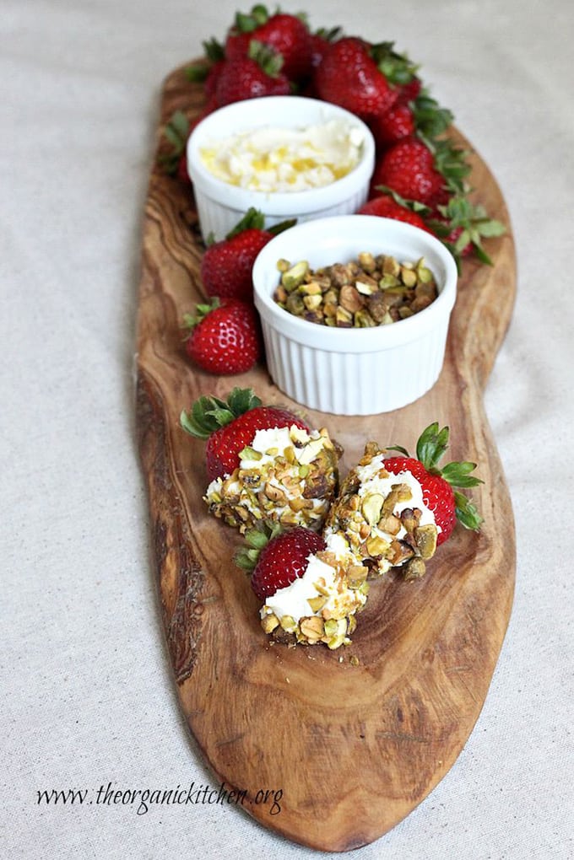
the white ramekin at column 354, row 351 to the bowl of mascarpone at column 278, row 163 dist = 144 mm
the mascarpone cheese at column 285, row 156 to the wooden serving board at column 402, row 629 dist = 276 mm
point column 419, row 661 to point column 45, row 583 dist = 169 mm
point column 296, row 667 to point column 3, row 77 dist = 545 mm
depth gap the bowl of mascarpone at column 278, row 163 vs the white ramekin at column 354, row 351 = 100 mm
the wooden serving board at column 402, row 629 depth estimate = 597 mm
